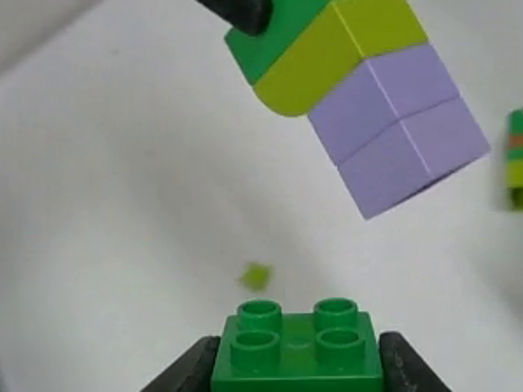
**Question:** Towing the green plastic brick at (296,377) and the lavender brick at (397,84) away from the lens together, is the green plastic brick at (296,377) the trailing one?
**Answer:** yes

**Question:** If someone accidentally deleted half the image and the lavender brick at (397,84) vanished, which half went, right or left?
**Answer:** right

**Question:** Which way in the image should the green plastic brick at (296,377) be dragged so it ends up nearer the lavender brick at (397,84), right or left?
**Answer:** right

